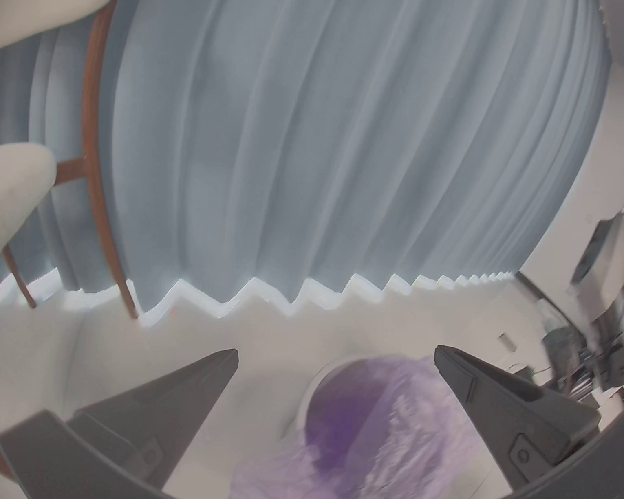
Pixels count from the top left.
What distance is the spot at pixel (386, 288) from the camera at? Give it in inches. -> about 33.8 in
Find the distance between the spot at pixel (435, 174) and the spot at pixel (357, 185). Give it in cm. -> about 26.6 cm
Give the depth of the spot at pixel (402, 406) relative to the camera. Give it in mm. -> about 175 mm
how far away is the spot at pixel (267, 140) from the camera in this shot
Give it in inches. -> about 14.9 in
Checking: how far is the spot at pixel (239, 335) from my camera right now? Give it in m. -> about 0.517 m
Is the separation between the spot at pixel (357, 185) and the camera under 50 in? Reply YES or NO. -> YES
